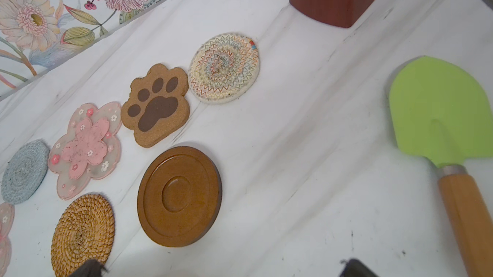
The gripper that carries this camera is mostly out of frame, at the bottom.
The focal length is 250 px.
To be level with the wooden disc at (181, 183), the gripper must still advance 178 mm.
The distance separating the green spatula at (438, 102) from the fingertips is 249 mm.
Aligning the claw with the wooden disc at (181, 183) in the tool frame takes 43 mm left and 95 mm down.
